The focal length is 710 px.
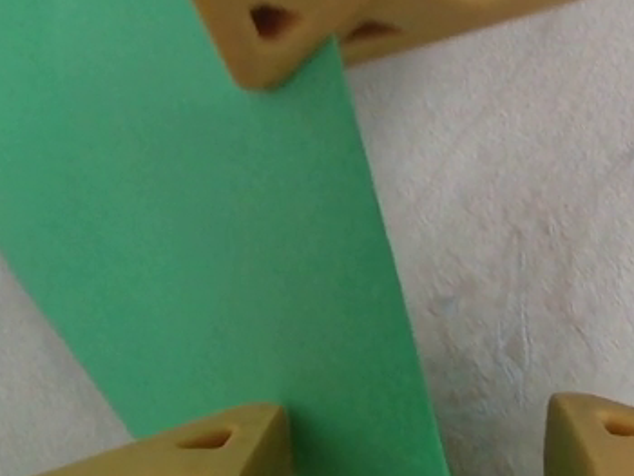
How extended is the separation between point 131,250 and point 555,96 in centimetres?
8.6

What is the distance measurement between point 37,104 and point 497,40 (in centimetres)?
9.1

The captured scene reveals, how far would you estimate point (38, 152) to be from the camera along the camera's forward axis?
0.438 ft

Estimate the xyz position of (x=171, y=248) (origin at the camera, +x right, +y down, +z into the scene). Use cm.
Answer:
(-2.2, 0.1, 11.1)

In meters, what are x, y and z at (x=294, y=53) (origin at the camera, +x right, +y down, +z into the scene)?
(-0.002, -0.017, 0.066)

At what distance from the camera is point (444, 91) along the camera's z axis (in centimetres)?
14.5

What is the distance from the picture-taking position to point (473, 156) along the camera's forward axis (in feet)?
0.458

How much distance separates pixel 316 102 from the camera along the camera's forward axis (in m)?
0.072

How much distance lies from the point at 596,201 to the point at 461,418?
0.048 meters

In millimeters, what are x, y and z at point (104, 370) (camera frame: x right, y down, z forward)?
(-40, 25, 143)

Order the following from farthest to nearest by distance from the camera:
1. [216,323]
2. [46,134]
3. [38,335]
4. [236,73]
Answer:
[38,335]
[46,134]
[216,323]
[236,73]

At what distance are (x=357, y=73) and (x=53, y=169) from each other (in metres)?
0.064

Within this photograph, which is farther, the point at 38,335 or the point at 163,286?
the point at 38,335

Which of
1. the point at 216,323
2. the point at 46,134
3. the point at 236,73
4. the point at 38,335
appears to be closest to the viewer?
the point at 236,73

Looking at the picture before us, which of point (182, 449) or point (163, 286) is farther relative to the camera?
point (163, 286)

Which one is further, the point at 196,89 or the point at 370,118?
the point at 370,118

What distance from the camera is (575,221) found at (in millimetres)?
131

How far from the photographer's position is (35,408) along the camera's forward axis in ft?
0.491

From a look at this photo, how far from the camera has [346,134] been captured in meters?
0.070

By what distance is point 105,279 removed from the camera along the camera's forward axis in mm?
130

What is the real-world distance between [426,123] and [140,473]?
0.301 feet

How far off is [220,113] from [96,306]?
0.213 feet

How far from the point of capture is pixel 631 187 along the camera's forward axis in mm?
130
